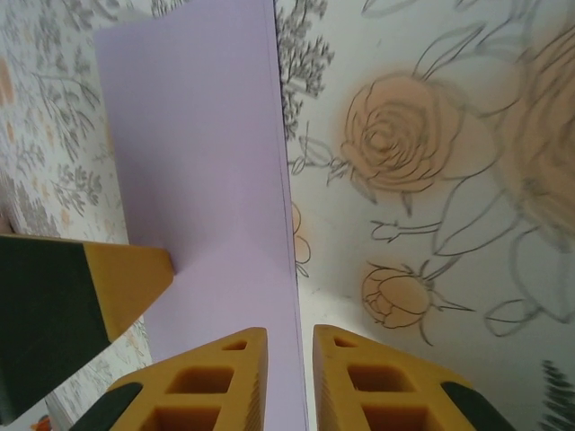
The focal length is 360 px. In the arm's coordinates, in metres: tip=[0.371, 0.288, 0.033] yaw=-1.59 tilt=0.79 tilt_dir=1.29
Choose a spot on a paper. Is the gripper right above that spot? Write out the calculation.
Paper: at (190, 80)
Where the gripper would land: (330, 318)
Offset right in the image ≈ -0.061 m
Offset up in the image ≈ 0.071 m
Image right, in the arm's axes = (cos(yaw), sin(yaw)) = (cos(-1.59), sin(-1.59)) = (-0.019, -1.000)
Image up, in the arm's axes = (-sin(yaw), cos(yaw)) = (1.000, -0.019)
Move = offset right * image right + offset up * image up = -0.061 * (-0.019, -1.000) + 0.071 * (1.000, -0.019) = (0.072, 0.060) m
Goal = tip + move = (0.371, 0.288) + (0.072, 0.060) = (0.443, 0.348) m
Distance to move = sqrt(0.072^2 + 0.060^2) = 0.094 m
Lined up (within 0.02 m)? 0.094 >= 0.02, so no
